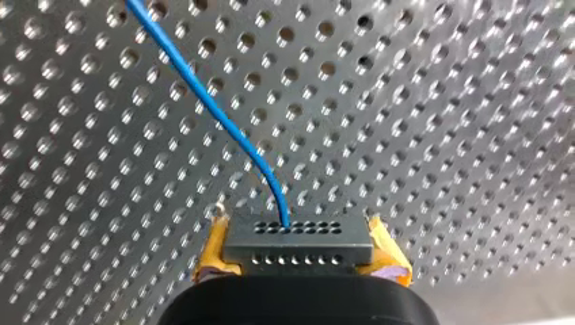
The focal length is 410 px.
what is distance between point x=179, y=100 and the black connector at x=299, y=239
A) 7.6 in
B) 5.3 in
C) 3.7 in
B) 5.3 in

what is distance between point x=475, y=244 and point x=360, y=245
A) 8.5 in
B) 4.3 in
A) 8.5 in

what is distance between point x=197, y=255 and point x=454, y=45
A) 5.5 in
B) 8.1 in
B) 8.1 in

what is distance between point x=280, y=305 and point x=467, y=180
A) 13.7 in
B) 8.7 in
B) 8.7 in

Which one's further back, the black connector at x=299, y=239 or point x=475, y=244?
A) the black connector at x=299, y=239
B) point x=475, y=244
B) point x=475, y=244

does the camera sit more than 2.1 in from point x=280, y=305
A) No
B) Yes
B) Yes

